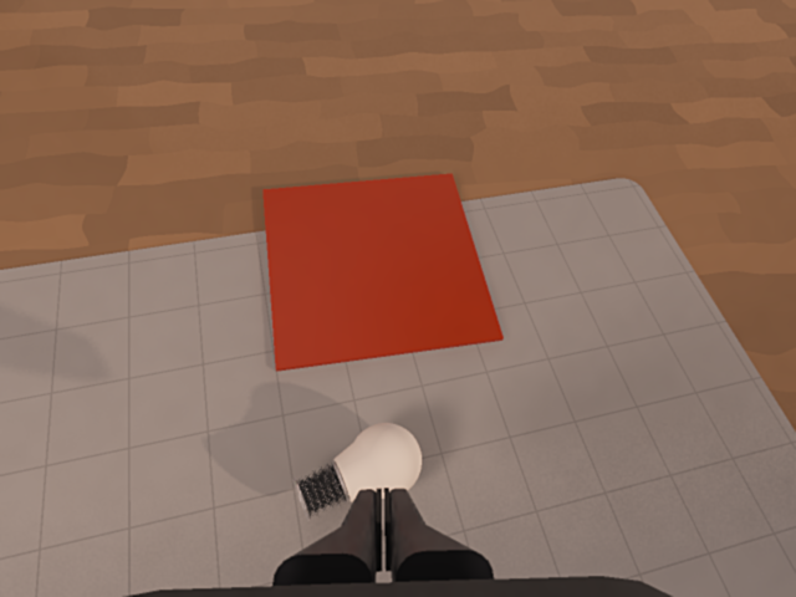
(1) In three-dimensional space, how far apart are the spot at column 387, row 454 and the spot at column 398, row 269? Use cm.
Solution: 10.3
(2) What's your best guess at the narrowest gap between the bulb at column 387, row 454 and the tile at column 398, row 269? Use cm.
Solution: 3.7
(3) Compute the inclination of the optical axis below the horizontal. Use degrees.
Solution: 59
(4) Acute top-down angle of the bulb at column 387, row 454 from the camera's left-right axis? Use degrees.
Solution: 26
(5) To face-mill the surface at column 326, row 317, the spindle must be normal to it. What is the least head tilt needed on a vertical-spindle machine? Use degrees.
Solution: 0
